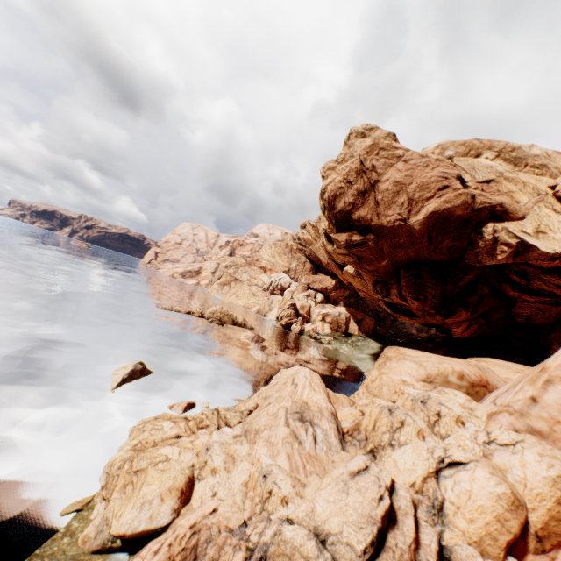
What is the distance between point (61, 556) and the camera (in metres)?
7.50

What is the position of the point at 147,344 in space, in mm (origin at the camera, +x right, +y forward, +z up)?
(-12420, 26234, -6026)

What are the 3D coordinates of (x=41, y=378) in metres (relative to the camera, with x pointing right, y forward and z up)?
(-13.29, 15.61, -5.44)

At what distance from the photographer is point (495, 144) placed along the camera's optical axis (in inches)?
1642

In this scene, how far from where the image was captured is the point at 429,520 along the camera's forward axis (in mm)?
6789

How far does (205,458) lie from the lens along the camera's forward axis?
8.57m

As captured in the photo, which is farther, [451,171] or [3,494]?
[451,171]

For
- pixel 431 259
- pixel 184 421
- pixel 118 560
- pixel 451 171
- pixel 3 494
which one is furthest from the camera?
pixel 431 259

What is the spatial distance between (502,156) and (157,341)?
52770 millimetres

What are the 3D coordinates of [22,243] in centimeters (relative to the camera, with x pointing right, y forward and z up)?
(-6419, 6975, 926)

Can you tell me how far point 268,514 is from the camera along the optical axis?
22.8ft

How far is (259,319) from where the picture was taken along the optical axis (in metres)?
69.2

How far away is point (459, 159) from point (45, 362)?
49545 mm

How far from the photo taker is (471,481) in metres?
7.05

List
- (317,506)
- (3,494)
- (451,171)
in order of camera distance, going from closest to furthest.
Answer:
1. (317,506)
2. (3,494)
3. (451,171)

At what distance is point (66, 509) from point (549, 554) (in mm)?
13377

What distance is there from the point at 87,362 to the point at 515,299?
48.1 meters

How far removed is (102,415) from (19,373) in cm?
569

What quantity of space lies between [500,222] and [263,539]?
39368 mm

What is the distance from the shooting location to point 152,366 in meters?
21.8

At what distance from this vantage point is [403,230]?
114 feet

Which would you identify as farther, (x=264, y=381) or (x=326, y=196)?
(x=326, y=196)

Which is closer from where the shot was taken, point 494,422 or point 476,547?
point 476,547
